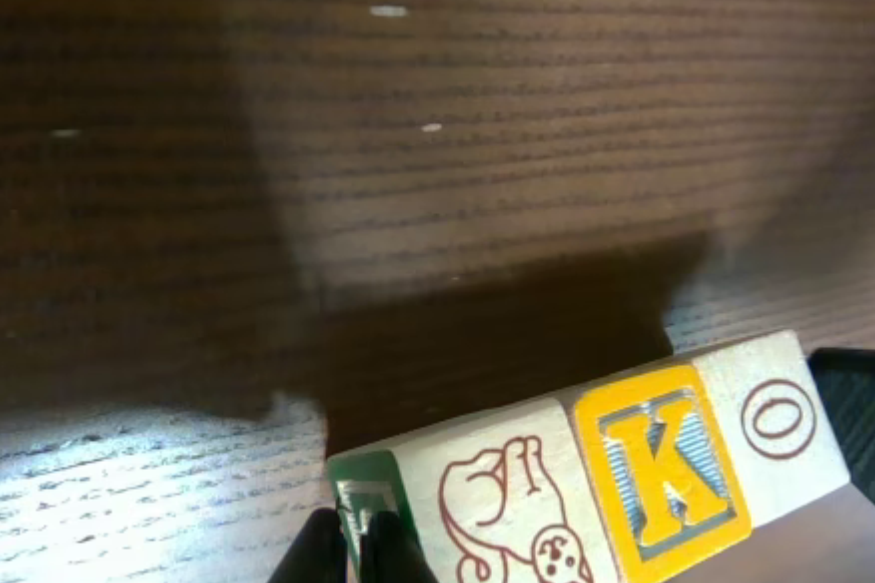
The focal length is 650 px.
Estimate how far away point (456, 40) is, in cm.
9.1
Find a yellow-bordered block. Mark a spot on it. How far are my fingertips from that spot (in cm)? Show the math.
Where the fingertips would meet: at (348, 544), depth ≈ 9.5 cm
Yellow-bordered block: at (660, 470), depth ≈ 9.5 cm
Forward = object depth − fingertip depth = 9.5 − 9.5 = 0.0 cm
Right of the fingertips ≈ 4.6 cm
Down from the fingertips ≈ -1.1 cm
Total distance = √(forward² + right² + down²) = √(0.0² + 4.6² + (-1.1)²) = 4.7 cm
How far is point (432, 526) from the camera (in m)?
0.078
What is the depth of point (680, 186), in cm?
12.5
